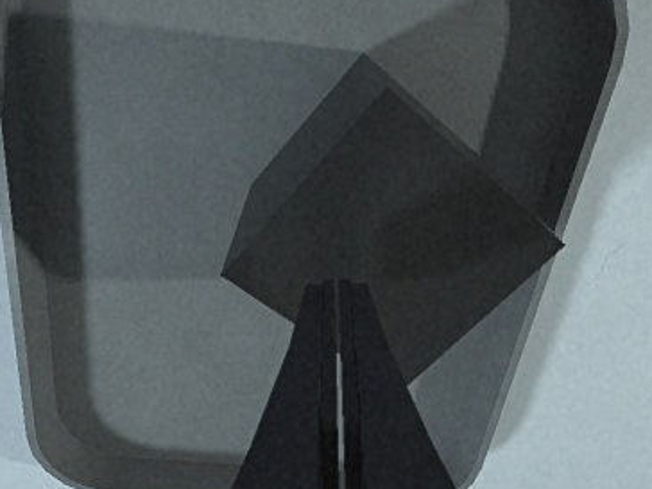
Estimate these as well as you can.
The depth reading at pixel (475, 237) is ten centimetres.
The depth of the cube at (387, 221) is nine centimetres.
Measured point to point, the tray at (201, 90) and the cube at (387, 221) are seven centimetres apart.
